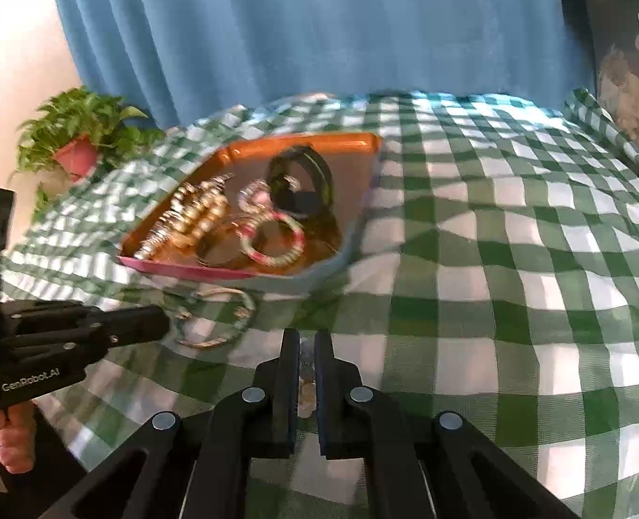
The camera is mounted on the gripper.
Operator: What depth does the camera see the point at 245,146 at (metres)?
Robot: Its depth is about 0.410 m.
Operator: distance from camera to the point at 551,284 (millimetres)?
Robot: Somewhere near 147 mm.
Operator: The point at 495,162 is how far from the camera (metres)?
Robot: Somewhere near 0.256 m.
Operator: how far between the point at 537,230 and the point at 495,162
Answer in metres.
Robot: About 0.110 m apart.
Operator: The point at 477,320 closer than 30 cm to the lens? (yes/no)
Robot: Yes
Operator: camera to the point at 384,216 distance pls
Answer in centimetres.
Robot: 22.4 cm, roughly.
